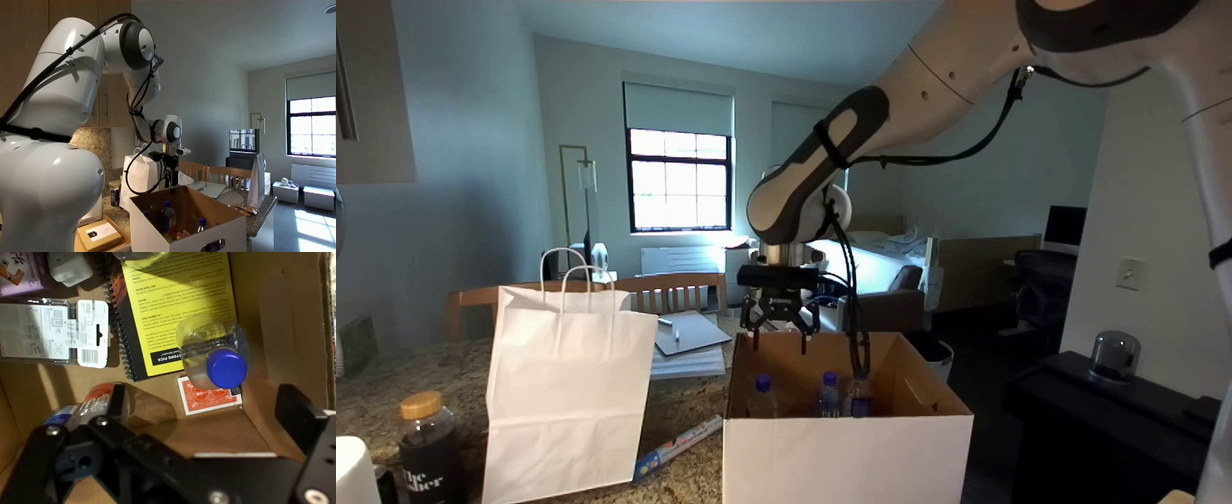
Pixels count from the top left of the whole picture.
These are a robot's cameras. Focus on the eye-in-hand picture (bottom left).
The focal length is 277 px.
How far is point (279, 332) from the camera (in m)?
0.231
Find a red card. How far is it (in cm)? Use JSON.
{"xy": [199, 398], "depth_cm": 44.0}
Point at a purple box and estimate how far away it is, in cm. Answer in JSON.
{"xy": [16, 268], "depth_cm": 34.8}
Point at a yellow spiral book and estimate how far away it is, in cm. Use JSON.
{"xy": [184, 296], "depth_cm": 37.5}
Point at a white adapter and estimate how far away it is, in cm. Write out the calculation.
Location: (69, 260)
Edges: (50, 271), (85, 255)
Span in pixels = sqrt((85 - 50)**2 + (271 - 255)**2) = 38 px
Real span ~ 5.0 cm
Depth = focal length * real span / span in pixels = 277 * 5.0 / 38 = 36.4 cm
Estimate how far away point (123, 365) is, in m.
0.444
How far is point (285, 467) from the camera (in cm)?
9.2
